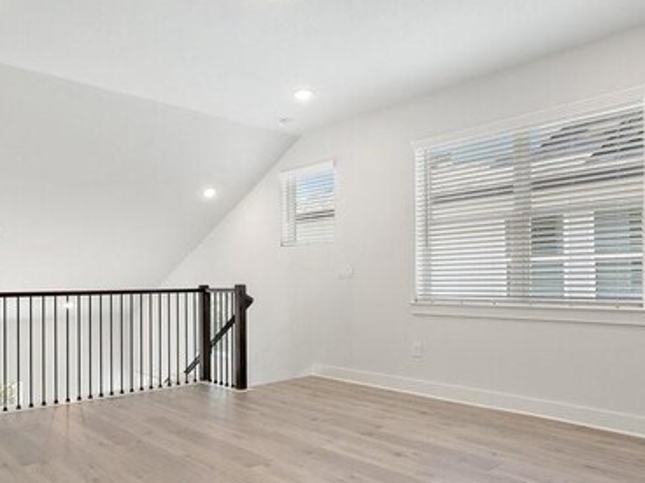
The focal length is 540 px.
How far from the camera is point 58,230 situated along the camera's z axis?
19.2ft

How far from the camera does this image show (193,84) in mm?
4381

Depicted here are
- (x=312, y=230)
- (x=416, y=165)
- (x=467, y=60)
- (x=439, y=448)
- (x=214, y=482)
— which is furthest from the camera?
(x=312, y=230)

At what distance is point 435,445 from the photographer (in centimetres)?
328

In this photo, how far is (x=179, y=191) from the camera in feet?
20.0

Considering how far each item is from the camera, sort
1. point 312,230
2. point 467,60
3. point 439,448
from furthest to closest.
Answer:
point 312,230 > point 467,60 > point 439,448

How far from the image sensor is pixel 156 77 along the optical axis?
166 inches

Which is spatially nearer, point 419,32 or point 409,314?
point 419,32

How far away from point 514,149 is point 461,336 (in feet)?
4.96

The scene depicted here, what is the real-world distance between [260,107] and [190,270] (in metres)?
3.30

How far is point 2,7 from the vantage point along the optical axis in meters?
3.08

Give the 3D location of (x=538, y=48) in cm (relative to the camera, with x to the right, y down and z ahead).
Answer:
(147, -132, 390)

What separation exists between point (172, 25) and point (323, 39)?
0.96 m

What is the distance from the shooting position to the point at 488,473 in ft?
9.28

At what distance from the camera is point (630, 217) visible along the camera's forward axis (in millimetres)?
3631

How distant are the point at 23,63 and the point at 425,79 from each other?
118 inches

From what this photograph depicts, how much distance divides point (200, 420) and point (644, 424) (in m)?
2.94

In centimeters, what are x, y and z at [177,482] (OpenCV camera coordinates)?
(-74, 124, 265)

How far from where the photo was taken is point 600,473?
2845 mm

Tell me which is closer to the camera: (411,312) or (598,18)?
(598,18)

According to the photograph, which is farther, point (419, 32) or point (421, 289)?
point (421, 289)

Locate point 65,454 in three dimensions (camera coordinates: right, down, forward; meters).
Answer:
(-1.52, 1.26, 3.02)

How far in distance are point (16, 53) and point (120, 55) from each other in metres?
0.70
